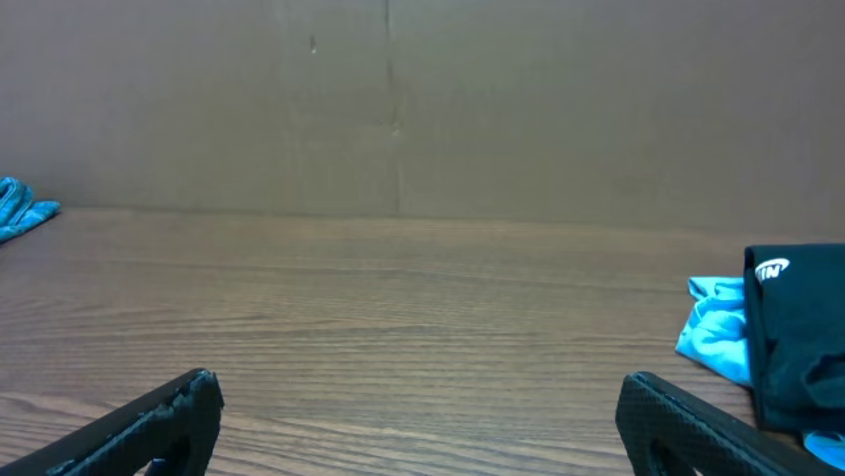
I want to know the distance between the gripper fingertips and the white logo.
38.9 cm.

